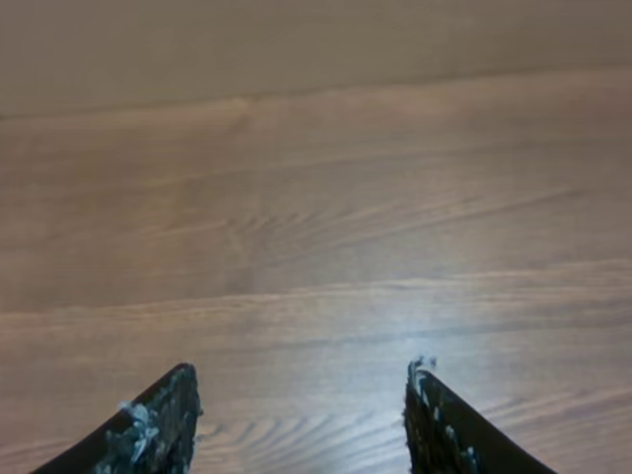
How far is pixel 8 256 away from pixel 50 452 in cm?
29.8

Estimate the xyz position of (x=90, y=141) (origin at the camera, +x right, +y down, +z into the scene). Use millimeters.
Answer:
(-389, -165, 727)

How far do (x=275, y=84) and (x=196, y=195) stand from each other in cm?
25.0

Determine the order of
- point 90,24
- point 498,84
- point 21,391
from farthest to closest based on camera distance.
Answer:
1. point 498,84
2. point 90,24
3. point 21,391

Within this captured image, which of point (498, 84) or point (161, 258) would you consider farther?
point (498, 84)

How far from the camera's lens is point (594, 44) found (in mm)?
732

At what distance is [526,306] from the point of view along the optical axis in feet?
1.850

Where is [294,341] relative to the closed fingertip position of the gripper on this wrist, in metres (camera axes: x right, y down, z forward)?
(-0.025, 0.101, 0.457)

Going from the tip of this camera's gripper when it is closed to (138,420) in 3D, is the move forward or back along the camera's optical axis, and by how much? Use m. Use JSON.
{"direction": "back", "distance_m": 0.029}

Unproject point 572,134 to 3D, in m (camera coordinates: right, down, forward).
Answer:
(0.415, -0.165, 0.696)

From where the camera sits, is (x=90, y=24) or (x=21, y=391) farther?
(x=90, y=24)

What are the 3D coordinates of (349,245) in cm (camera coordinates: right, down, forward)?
(4.8, 1.2, 61.4)

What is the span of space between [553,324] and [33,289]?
2.332ft

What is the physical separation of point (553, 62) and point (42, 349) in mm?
932

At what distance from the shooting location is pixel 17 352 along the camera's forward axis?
21.91 inches

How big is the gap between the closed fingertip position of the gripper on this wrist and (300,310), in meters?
0.480

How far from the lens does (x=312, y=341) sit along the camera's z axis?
0.551m

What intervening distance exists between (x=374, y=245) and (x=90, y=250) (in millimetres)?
418

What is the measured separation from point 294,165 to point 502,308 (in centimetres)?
37.0

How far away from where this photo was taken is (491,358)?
533 mm

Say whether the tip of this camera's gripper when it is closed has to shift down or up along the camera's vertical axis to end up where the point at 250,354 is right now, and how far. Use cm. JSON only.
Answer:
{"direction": "down", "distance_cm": 11.7}

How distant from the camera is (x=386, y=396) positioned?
20.31 inches

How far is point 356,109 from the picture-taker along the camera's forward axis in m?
0.738

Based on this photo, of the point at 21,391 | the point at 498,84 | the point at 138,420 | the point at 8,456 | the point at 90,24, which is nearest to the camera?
the point at 138,420

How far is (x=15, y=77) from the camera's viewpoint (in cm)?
69.6

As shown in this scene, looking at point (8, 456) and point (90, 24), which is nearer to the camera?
point (8, 456)

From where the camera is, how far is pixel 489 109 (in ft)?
2.390
